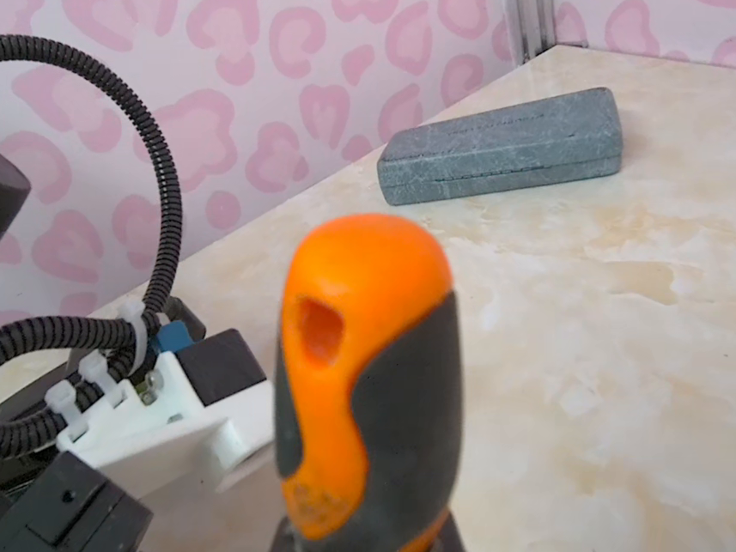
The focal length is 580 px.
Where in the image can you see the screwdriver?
[364,382]

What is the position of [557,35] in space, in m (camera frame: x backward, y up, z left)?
(-0.609, 0.246, -0.205)

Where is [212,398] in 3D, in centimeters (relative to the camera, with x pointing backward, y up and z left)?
(-21.0, -4.0, 5.6)

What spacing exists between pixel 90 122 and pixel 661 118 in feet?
1.422

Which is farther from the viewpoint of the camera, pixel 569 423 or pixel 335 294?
pixel 569 423

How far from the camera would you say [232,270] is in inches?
16.33

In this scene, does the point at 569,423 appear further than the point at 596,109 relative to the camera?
No

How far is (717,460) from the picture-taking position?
22.0 centimetres

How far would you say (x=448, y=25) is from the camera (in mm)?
579

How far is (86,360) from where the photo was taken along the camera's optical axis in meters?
0.205

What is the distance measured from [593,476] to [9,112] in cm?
44.6

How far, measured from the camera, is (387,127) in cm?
59.0

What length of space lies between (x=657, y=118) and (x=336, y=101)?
11.12 inches

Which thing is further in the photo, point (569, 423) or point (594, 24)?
point (594, 24)

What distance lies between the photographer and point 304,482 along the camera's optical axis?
0.216 feet

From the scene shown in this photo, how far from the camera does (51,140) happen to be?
441 millimetres

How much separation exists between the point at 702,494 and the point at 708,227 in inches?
5.91

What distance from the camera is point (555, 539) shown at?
216mm
